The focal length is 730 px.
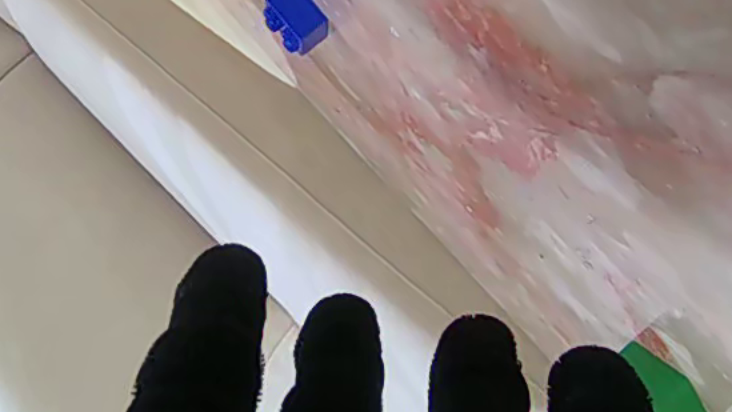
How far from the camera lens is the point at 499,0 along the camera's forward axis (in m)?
0.207

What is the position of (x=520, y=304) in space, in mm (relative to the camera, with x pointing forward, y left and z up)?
(497, -99, -63)

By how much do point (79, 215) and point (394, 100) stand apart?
357 millimetres

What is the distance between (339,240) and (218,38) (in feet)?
0.768

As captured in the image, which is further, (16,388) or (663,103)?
(16,388)

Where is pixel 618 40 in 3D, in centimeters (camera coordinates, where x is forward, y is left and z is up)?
(17.6, -5.8, 3.9)

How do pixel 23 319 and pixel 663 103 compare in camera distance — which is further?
pixel 23 319

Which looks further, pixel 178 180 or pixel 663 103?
pixel 178 180

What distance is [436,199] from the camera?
47.2 centimetres

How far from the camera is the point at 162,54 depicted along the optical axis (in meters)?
0.668

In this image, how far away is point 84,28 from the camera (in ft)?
2.250

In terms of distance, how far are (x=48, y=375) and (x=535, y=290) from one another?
0.381m

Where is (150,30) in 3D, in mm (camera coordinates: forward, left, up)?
(679, 210, 171)

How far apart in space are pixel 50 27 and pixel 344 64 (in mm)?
420

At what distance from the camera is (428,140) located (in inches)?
15.11

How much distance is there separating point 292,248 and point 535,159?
33.7 centimetres

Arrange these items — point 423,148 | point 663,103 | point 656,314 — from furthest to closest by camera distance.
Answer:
point 423,148 > point 656,314 > point 663,103

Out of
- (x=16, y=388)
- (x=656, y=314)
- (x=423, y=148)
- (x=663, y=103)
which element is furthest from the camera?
(x=16, y=388)

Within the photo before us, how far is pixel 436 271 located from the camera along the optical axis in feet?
1.885

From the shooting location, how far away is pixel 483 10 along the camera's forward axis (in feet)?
0.719

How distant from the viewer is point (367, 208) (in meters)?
0.595

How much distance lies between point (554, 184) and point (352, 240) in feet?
1.037

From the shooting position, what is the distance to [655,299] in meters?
0.286
